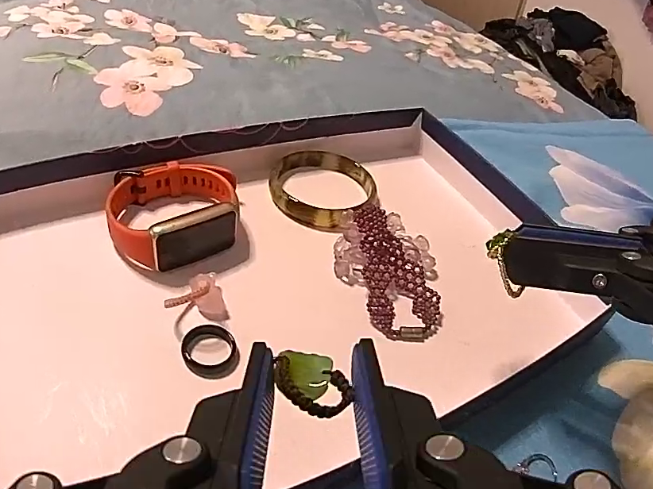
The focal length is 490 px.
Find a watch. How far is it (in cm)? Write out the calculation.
Position in the image: (178, 240)
Endpoints: (109, 227), (238, 203)
Span in pixels = √((238 - 109)² + (227 - 203)²) = 131 px
True span ≈ 6.1 cm
Distance from the camera = focal length · true span / span in pixels = 490 · 6.1 / 131 = 22.8 cm
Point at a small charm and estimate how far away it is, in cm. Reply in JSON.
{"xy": [205, 294], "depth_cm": 21.0}
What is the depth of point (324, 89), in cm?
54.8
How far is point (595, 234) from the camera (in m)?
0.156
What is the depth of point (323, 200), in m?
0.276
